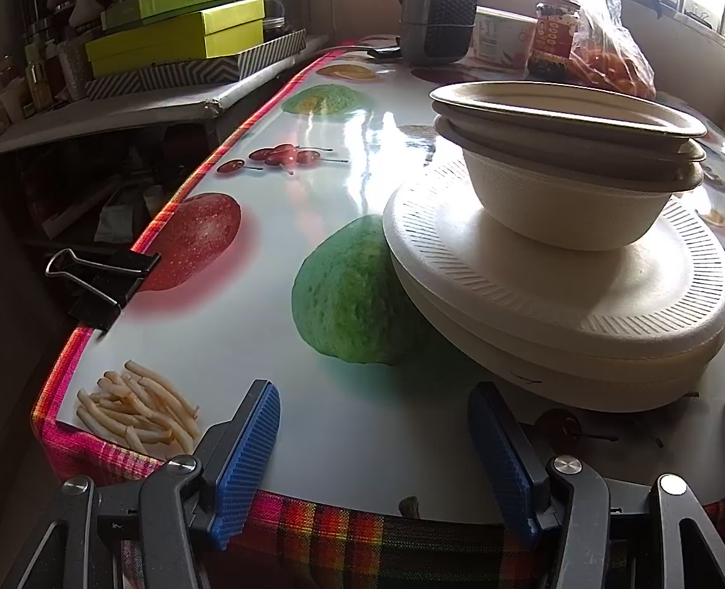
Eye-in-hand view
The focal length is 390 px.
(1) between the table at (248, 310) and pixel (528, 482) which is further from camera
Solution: table at (248, 310)
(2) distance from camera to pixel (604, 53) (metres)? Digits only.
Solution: 0.419
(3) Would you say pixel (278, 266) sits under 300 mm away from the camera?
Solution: Yes.
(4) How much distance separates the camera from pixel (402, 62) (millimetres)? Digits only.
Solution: 442
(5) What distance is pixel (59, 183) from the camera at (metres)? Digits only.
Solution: 0.631
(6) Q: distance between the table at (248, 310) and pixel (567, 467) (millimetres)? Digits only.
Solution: 128
